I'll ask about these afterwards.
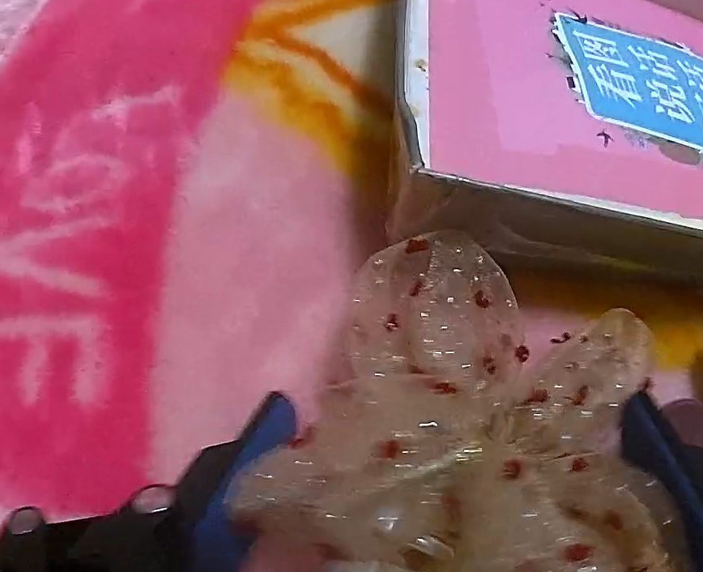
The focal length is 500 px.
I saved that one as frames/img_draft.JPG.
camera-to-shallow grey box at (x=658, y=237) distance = 116 mm.
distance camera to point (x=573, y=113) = 178 mm.
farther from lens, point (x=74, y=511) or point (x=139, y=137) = Point (x=139, y=137).
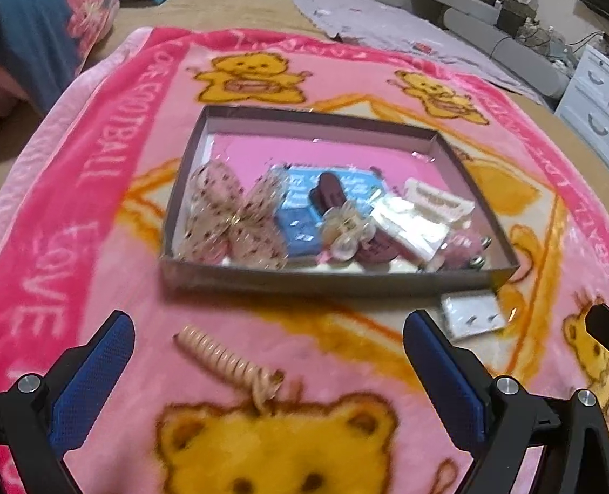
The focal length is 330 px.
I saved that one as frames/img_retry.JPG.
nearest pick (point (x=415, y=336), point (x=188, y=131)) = Point (x=415, y=336).
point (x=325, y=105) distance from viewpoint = 451 mm.
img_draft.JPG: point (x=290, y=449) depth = 97 mm.
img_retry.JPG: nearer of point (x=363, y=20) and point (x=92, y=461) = Point (x=92, y=461).
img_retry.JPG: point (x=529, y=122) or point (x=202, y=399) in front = Point (x=202, y=399).
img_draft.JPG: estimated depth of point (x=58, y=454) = 111 mm.
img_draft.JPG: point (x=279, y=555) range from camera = 106 mm.
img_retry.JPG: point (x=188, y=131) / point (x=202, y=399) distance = 305 mm.
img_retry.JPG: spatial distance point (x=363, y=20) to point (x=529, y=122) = 660 mm.
